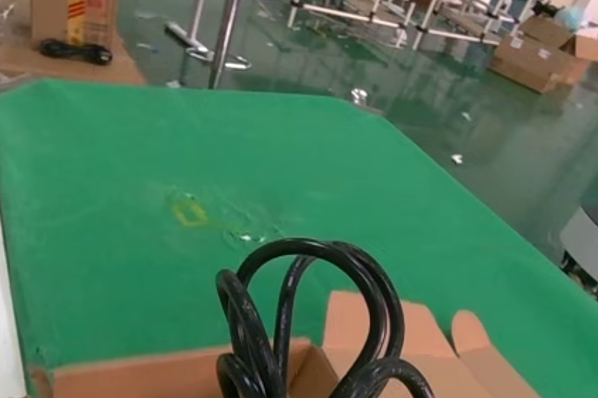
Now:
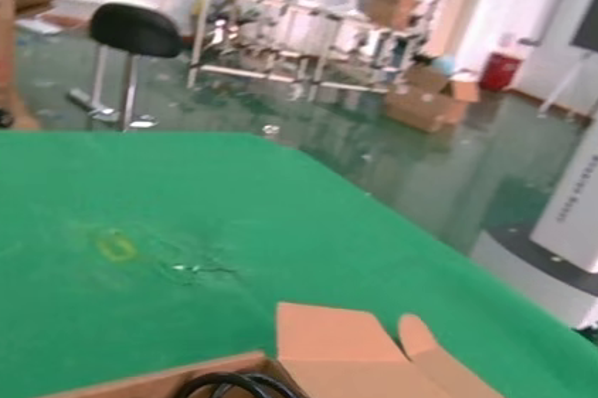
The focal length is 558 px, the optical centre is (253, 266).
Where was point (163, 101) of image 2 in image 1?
[261, 39]
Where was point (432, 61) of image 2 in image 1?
[557, 12]
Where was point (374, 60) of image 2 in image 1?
[491, 7]
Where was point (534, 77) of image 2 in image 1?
out of view
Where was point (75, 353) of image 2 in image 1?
[141, 314]
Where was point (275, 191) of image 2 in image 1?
[352, 164]
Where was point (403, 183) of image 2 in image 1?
[501, 146]
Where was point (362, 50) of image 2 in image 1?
out of view
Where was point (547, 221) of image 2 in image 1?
out of view
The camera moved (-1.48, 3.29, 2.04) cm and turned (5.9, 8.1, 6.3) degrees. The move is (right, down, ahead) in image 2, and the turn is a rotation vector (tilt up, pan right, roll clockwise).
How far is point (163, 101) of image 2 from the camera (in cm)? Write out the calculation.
Match in image 1: (261, 39)
Lens distortion: small
Without the rotation = (261, 39) rotated by (-5.9, -8.1, -6.3) degrees = (162, 106)
Parallax in y = 106 - 101 = 5 px, too small to triangulate
Depth by eye ≈ 389.0 cm
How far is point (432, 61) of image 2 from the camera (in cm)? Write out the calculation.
Match in image 1: (557, 12)
Lens distortion: small
Without the rotation = (557, 12) rotated by (-5.9, -8.1, -6.3) degrees = (429, 67)
Parallax in y = 67 - 61 = 6 px, too small to triangulate
Depth by eye ≈ 512.7 cm
